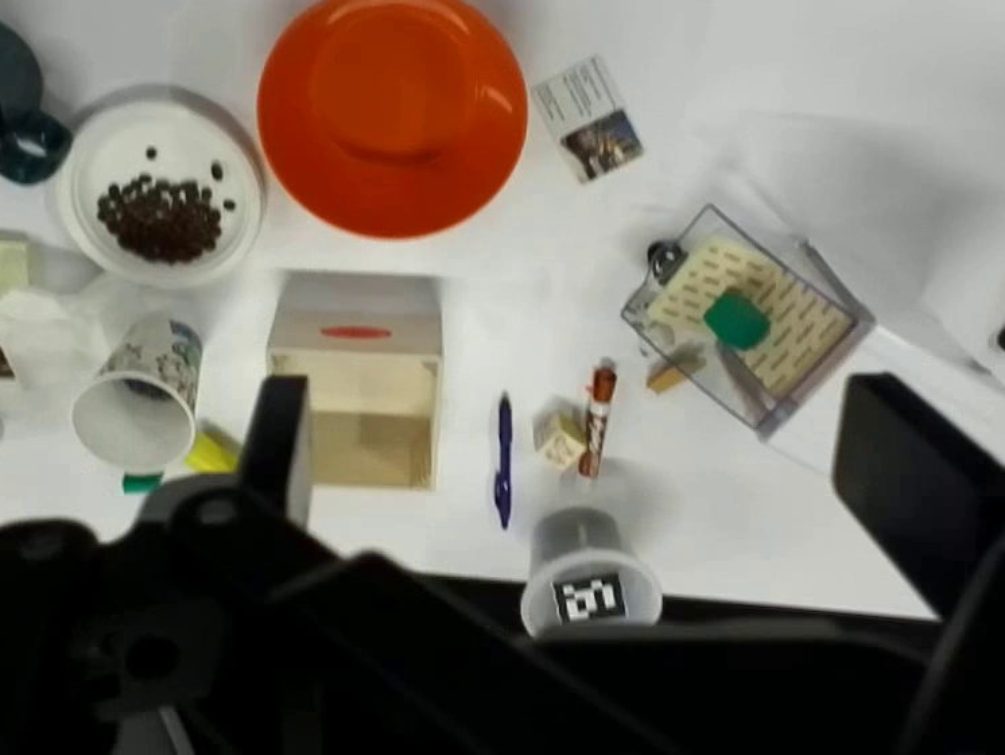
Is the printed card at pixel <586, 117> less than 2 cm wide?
Nope
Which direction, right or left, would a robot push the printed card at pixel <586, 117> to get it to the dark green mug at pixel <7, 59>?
Left
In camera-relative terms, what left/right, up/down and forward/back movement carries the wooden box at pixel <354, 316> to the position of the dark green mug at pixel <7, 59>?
22.3 cm left, then 17.2 cm up, then 11.3 cm back
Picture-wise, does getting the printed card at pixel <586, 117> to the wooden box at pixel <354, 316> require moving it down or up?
Down
